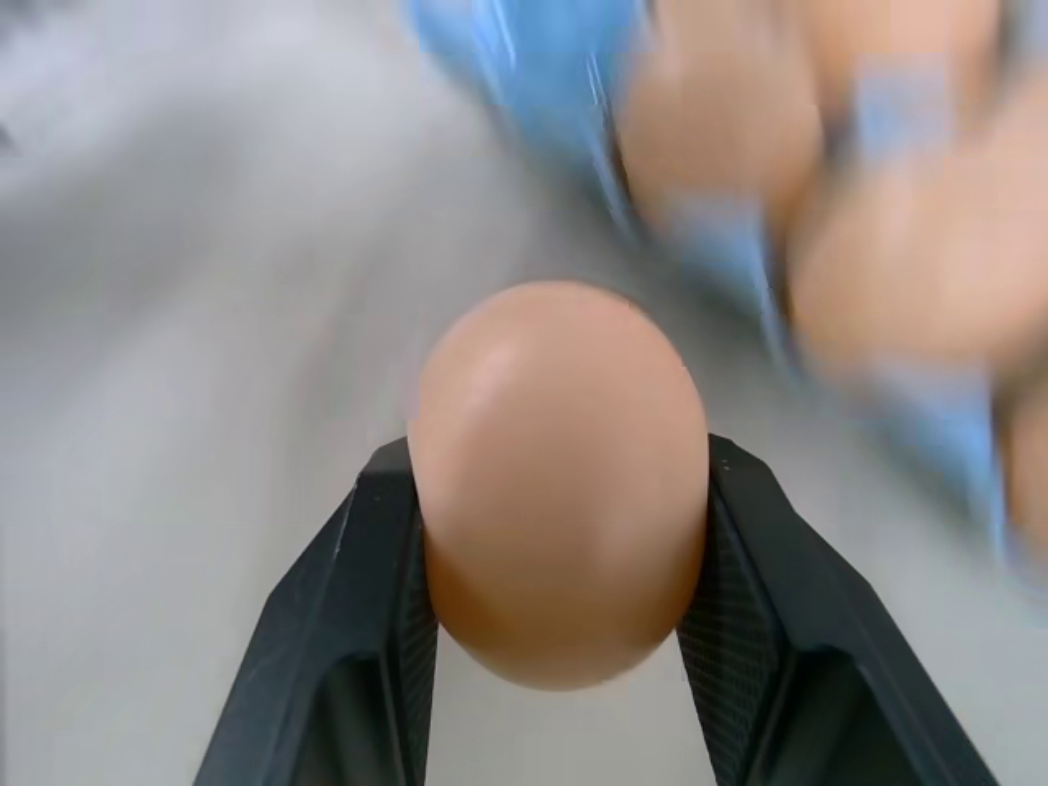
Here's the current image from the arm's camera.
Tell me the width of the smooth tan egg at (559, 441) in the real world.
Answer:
3.2 centimeters
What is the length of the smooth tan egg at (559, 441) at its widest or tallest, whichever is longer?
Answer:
4.6 centimeters
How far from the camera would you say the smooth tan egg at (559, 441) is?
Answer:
6.5 centimeters
